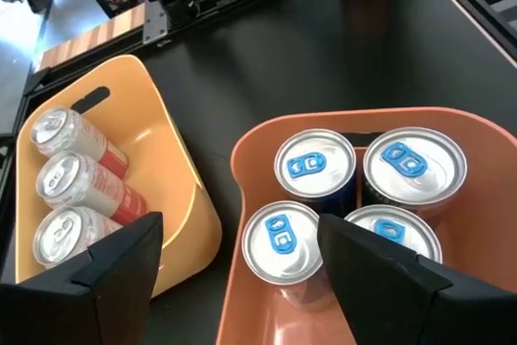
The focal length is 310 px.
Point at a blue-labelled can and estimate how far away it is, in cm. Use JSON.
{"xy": [394, 223], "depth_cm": 16.9}
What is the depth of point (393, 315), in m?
0.07
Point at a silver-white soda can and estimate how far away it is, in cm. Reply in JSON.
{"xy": [75, 182], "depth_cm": 30.7}
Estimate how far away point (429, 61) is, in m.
0.36
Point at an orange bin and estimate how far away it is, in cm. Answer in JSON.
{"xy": [262, 320], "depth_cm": 28.2}
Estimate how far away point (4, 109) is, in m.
2.51
